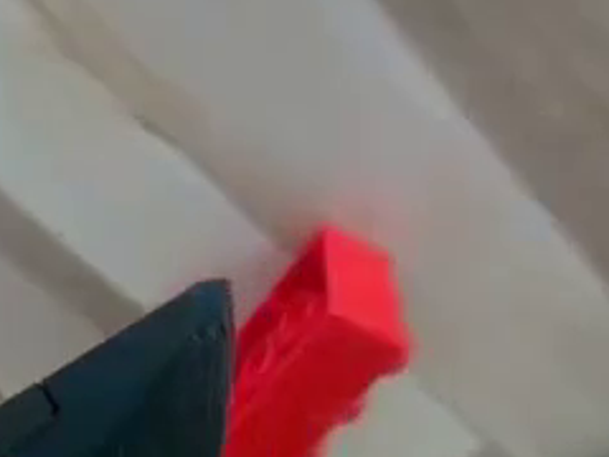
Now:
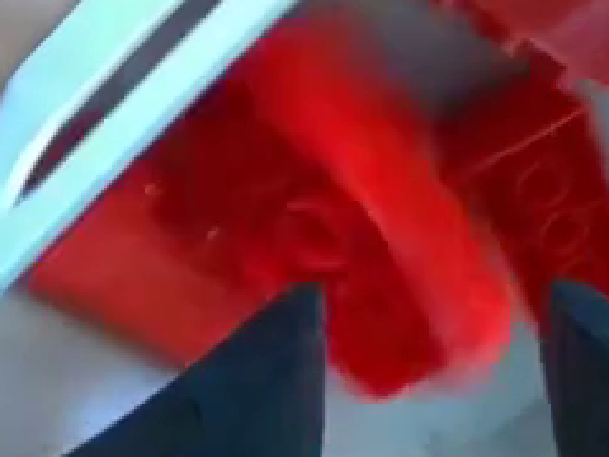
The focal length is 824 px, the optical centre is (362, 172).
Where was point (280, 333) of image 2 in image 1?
on the gripper
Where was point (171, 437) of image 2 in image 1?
on the gripper
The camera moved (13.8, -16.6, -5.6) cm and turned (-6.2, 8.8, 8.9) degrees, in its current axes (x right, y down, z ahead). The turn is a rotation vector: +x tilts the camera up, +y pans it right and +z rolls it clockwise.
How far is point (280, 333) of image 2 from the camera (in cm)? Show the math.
Same point in image 1: it moves with the camera, so can't triangulate
Depth ≈ 8.7 cm
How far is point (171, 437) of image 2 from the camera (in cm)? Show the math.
Same point in image 1: it moves with the camera, so can't triangulate
Depth ≈ 6.5 cm
